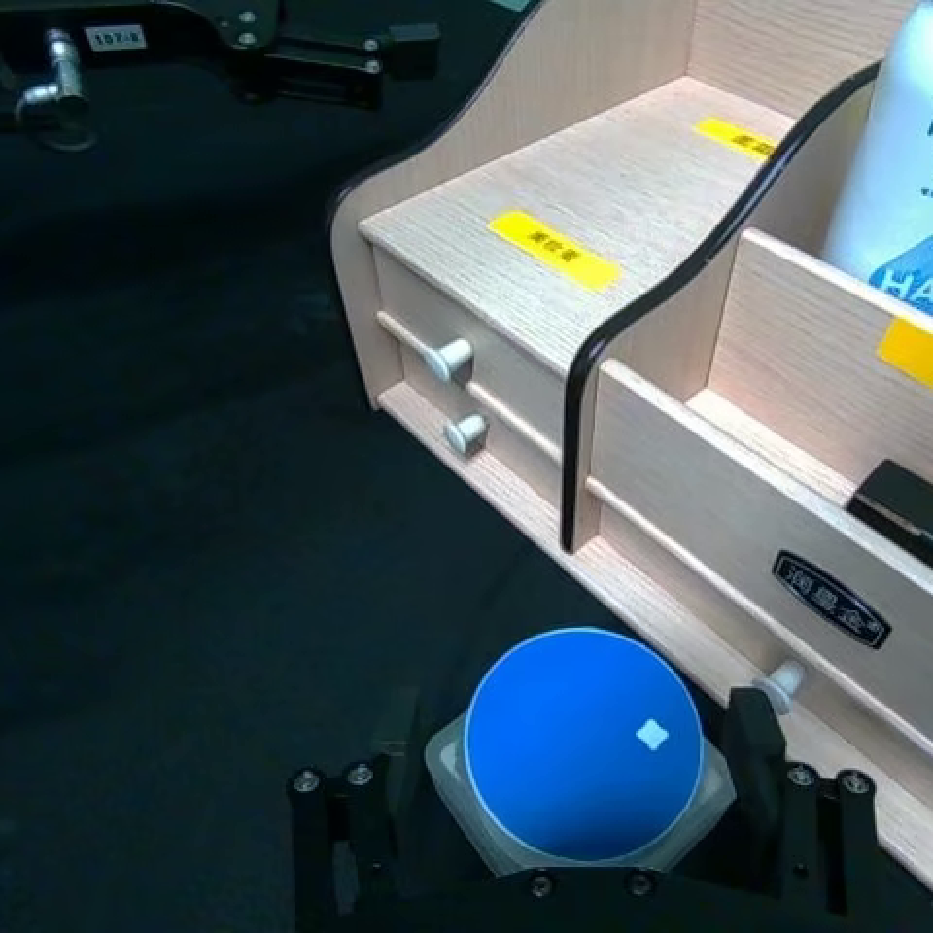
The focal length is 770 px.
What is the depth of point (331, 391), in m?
0.320
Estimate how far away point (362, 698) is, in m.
0.234
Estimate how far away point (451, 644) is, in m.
0.245
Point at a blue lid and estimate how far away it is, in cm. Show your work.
Location: (586, 739)
Edge pixels: (465, 744), (702, 744)
Span in the image = 702 - 465 = 237 px
Actual span ≈ 5.2 cm
Depth = focal length * actual span / span in the image = 770 * 5.2 / 237 = 16.9 cm
